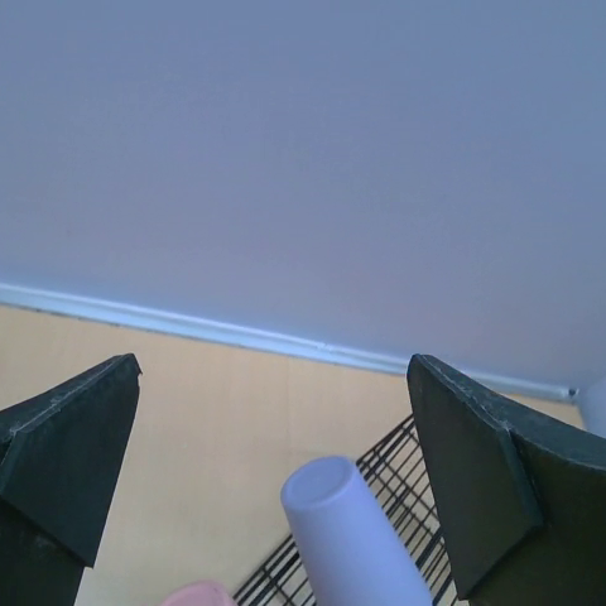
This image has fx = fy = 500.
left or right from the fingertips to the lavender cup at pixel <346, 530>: Right
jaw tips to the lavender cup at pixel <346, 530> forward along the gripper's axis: 1.5cm
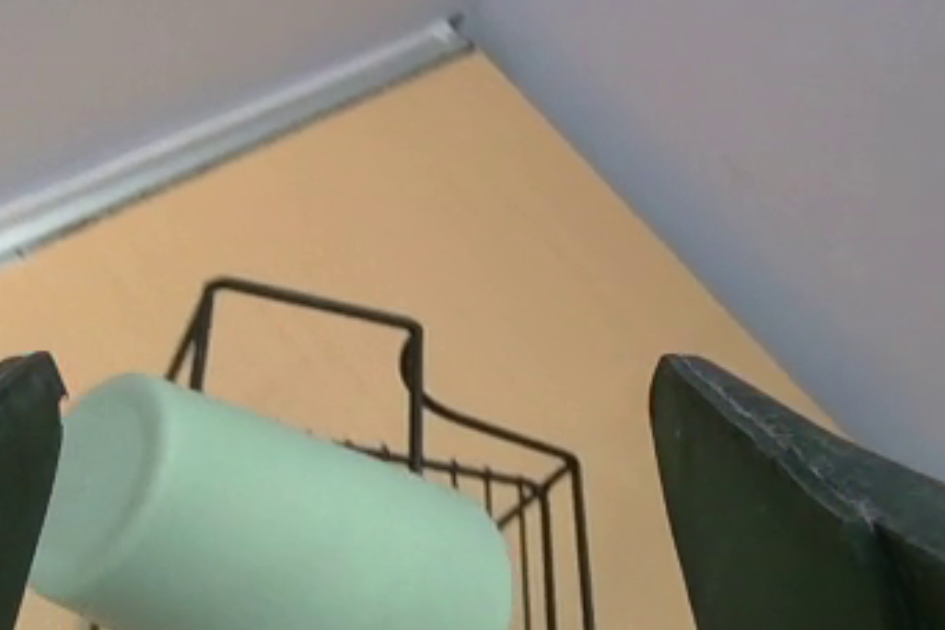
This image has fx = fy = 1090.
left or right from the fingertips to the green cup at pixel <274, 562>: Left
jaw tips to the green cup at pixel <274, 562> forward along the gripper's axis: 3.5cm
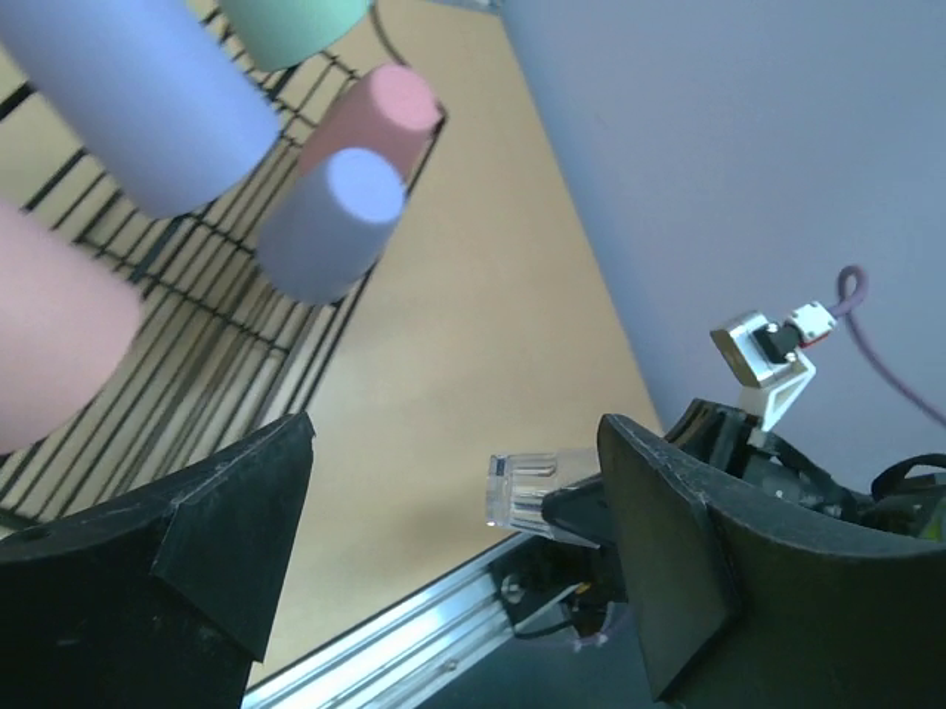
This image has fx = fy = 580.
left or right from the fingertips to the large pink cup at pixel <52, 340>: Left
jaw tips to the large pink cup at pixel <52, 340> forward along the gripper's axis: 5.2cm
